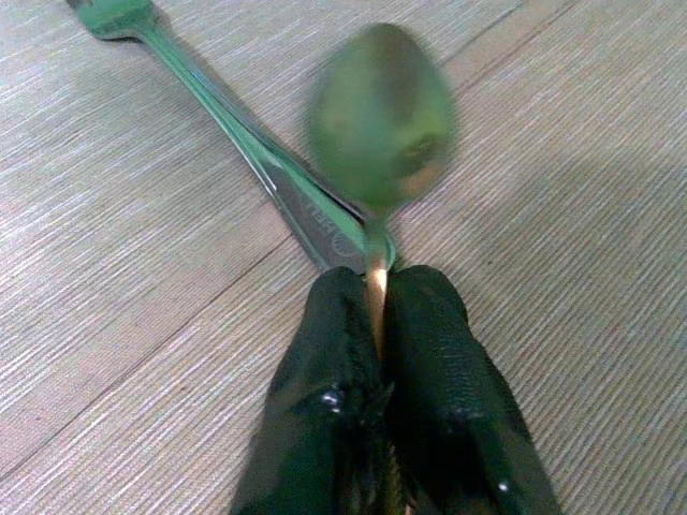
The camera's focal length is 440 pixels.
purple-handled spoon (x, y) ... Not in frame.
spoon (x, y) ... (380, 113)
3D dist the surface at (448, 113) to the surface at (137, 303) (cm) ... 10.2
